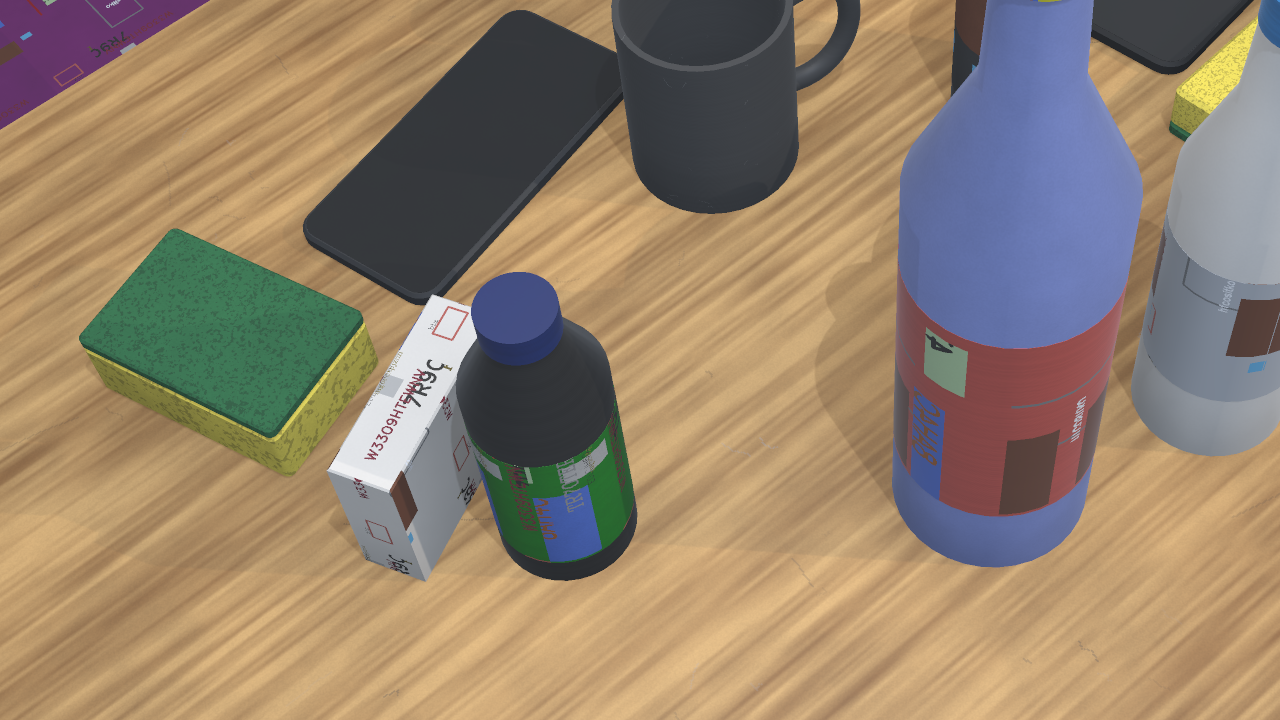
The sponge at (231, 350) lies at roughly 79.8 centimeters from the camera.
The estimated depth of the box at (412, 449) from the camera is 72.2 centimeters.
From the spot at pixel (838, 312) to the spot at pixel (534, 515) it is 17.7 centimeters.
